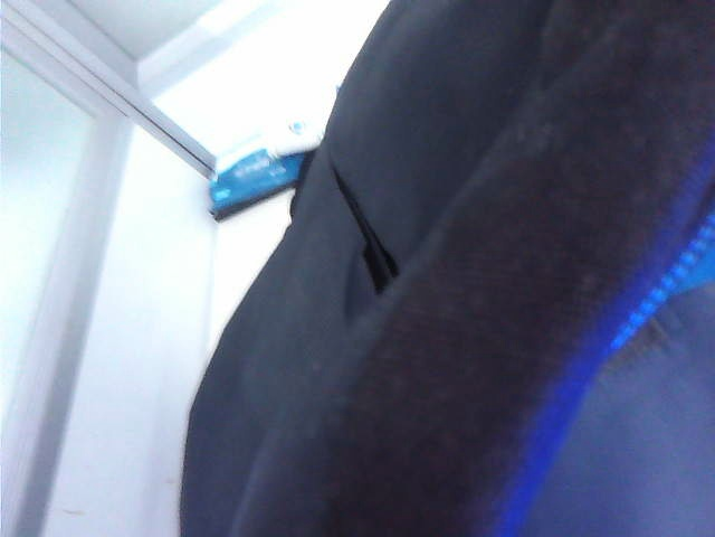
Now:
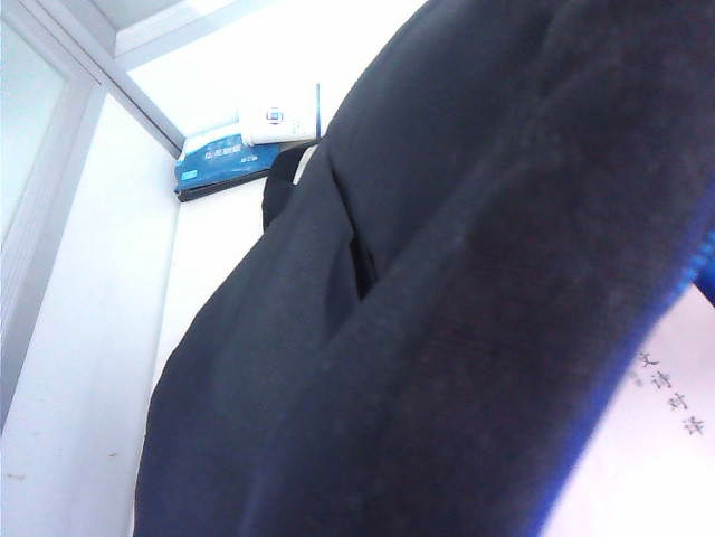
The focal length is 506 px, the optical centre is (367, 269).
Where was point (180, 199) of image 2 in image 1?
[216, 219]
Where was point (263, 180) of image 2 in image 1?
[292, 191]
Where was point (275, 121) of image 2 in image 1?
[299, 131]
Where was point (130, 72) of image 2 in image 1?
[155, 100]
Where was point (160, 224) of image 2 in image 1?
[199, 246]
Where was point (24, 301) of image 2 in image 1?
[70, 338]
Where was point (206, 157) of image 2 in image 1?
[237, 175]
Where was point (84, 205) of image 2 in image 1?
[122, 237]
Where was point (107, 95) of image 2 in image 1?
[136, 127]
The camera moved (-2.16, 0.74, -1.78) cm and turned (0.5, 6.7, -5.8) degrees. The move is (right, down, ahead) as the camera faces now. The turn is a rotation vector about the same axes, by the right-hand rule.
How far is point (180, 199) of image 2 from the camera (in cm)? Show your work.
Match in image 1: (216, 219)
Lens distortion: small
With the camera's turn undone = (216, 219) rotated by (-0.5, -6.7, 5.8) degrees = (155, 203)
Disparity in x = 155 - 180 = -25 px
Pixels from centre = 155 - 367 = -212 px
Depth = (focal length * move right - pixels from centre * move ahead) / disparity = (506 * (-2.16) - (-212) * (-1.78)) / (-25) = (-1092.96 - 377.36) / (-25) = -1470.32 / (-25) = 58.8 cm
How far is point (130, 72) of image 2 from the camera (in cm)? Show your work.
Match in image 1: (155, 100)
Lens distortion: small
With the camera's turn undone = (155, 100) rotated by (-0.5, -6.7, 5.8) degrees = (102, 71)
Disparity in x = 102 - 130 = -28 px
Pixels from centre = 102 - 367 = -265 px
Depth = (focal length * move right - pixels from centre * move ahead) / disparity = (506 * (-2.16) - (-265) * (-1.78)) / (-28) = (-1092.96 - 471.7) / (-28) = -1564.66 / (-28) = 55.9 cm
